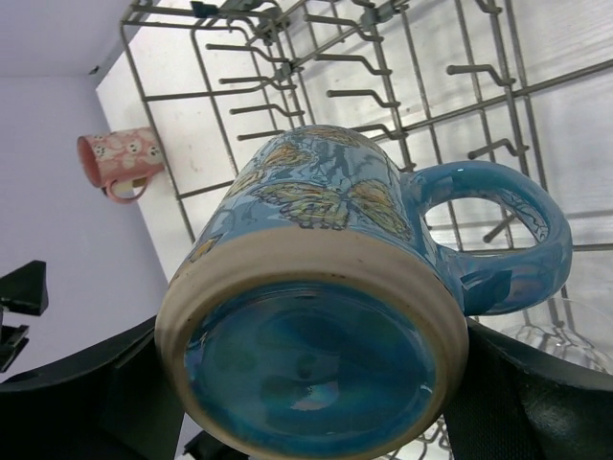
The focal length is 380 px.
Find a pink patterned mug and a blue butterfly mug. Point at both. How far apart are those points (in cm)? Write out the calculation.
Pink patterned mug: pixel (120, 157), depth ~ 62.0 cm
Blue butterfly mug: pixel (311, 335), depth ~ 8.7 cm
Gap in the image plane ~ 35.6 cm
Depth gap = 62.0 - 8.7 = 53.3 cm
Distance = sqrt(gap in the image plane**2 + depth gap**2) = sqrt(35.6**2 + 53.3**2) = 64.1 cm
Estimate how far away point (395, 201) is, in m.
0.111
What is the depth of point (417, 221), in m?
0.113
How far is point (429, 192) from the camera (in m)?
0.141
